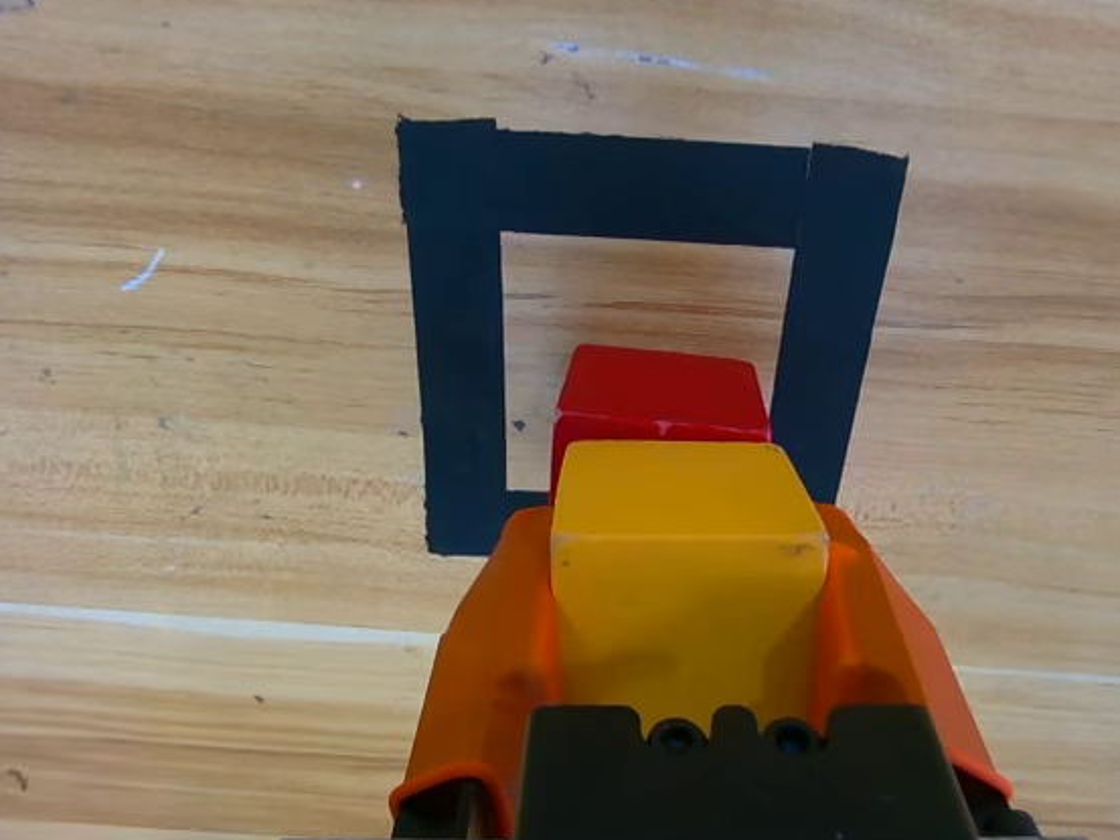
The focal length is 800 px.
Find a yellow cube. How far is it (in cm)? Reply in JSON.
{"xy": [687, 543], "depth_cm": 11.4}
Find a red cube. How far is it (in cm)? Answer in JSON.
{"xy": [624, 395], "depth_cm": 15.2}
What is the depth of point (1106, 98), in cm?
15.2
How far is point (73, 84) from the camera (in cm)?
15.5
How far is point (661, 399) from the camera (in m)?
0.152
